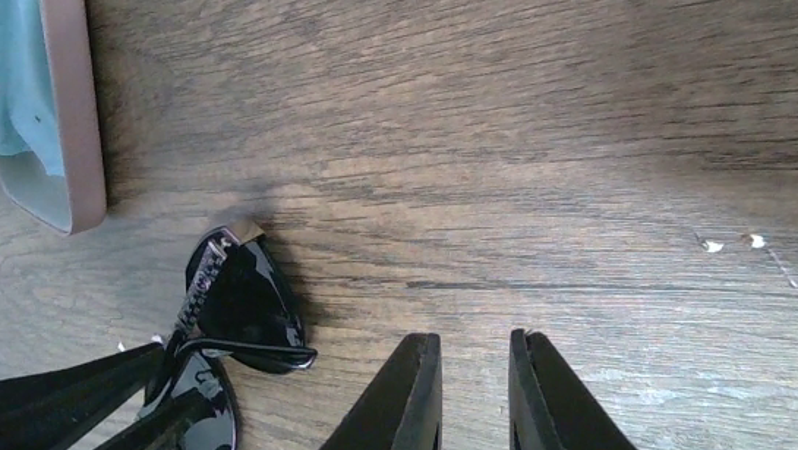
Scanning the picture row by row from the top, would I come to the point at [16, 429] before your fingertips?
No.
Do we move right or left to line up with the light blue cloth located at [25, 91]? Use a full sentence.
Relative to the gripper, the light blue cloth located at [25, 91] is on the left.
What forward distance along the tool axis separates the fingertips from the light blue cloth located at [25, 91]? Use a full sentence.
Depth-wise, along the approach, the light blue cloth located at [25, 91] lies in front of the fingers by 14.2 centimetres.
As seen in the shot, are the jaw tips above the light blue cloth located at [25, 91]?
No.
